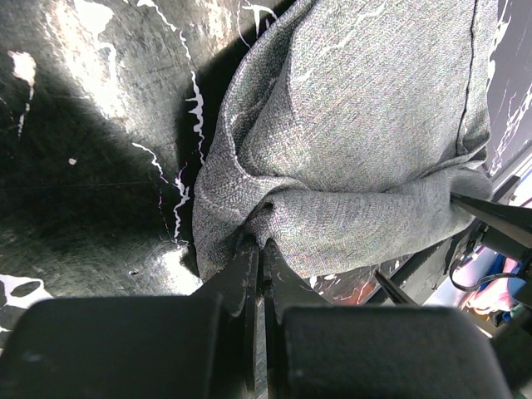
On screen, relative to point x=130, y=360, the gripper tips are higher.
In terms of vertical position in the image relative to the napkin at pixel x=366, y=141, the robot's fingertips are further down.
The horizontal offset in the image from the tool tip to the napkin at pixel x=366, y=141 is 5.8cm to the right.
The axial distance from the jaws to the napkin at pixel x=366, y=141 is 6.4cm.
